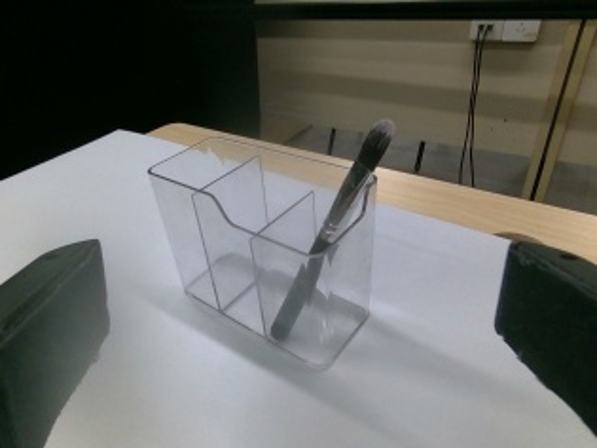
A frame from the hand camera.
Would you mind estimating how wide the organizer is?
1) 36 mm
2) 132 mm
3) 69 mm
4) 253 mm
=> 2)
Of the organizer and the thick dark makeup brush, which is a longer way from the camera?
1) the organizer
2) the thick dark makeup brush
=> 1)
